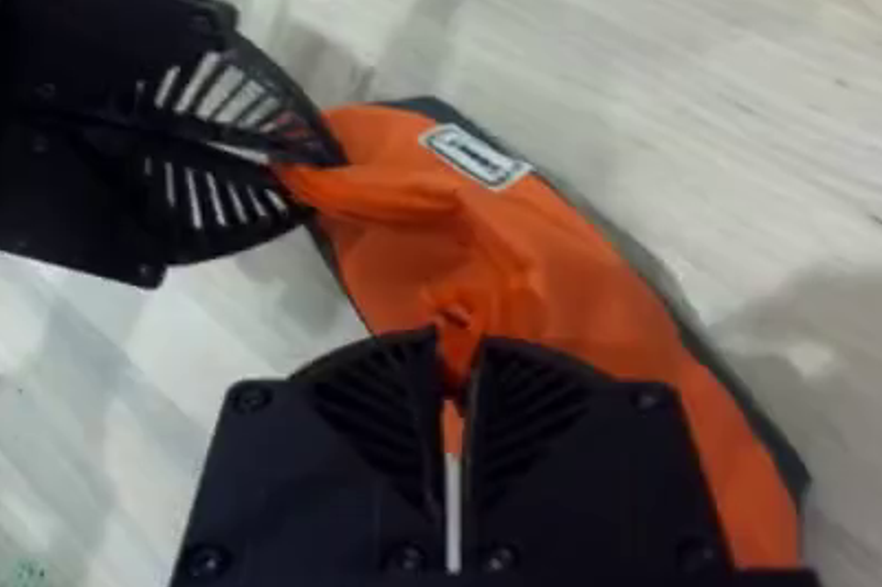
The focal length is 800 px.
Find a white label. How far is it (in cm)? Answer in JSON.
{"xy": [462, 150], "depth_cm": 27.8}
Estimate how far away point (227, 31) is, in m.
0.232
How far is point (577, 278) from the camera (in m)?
0.227
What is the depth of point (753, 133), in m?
0.288
